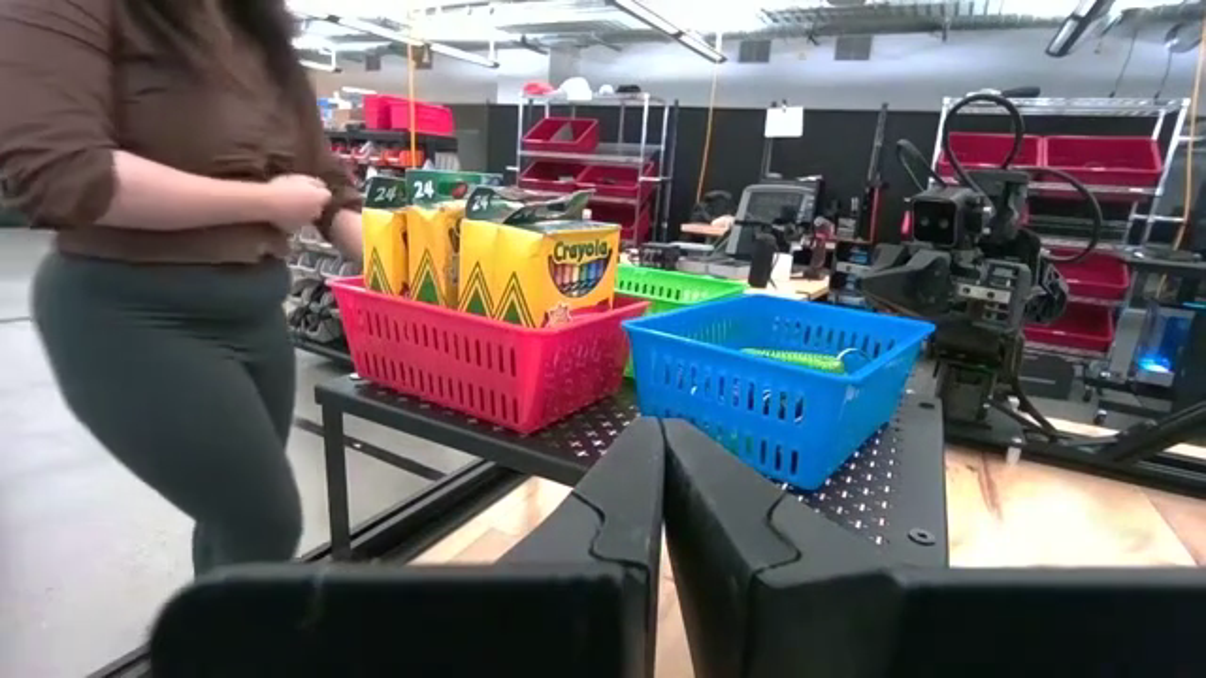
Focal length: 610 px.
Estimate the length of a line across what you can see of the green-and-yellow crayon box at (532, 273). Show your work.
True size ≈ 8.2 cm
Edge pixels: (461, 272), (615, 275)
Size in the image = sqrt((615 - 461)^2 + (275 - 272)^2) = 154 px
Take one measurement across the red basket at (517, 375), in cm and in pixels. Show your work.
True size ≈ 15.3 cm
Edge pixels: (350, 349), (623, 368)
Size in the image = sqrt((623 - 350)^2 + (368 - 349)^2) = 274 px
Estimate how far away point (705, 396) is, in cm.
27.5
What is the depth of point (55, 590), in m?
1.532
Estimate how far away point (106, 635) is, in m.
1.399
